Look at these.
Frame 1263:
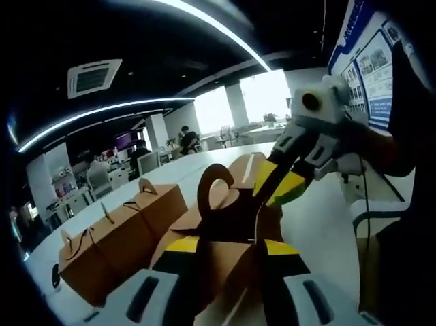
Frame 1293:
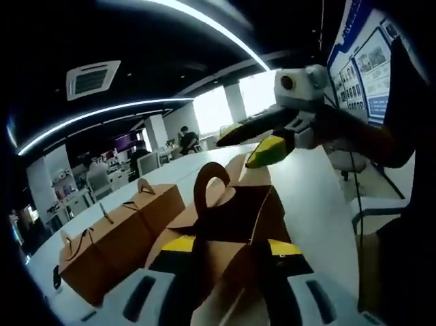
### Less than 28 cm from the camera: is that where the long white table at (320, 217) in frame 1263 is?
yes

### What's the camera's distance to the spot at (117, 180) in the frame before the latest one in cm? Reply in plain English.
By my estimate, the spot at (117, 180) in the frame before the latest one is 218.2 cm from the camera.

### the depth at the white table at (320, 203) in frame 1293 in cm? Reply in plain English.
The white table at (320, 203) in frame 1293 appears at a camera distance of 22.7 cm.

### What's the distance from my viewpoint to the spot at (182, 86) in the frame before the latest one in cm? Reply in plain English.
The photo places the spot at (182, 86) in the frame before the latest one at a depth of 376.4 cm.

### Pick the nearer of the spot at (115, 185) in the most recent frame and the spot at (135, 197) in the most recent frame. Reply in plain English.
Of the spot at (115, 185) in the most recent frame and the spot at (135, 197) in the most recent frame, the lower depth value goes to the spot at (135, 197) in the most recent frame.

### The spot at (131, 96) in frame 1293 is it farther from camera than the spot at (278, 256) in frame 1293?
yes

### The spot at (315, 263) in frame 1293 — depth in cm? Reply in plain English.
The camera is separated from the spot at (315, 263) in frame 1293 by 12.6 cm.

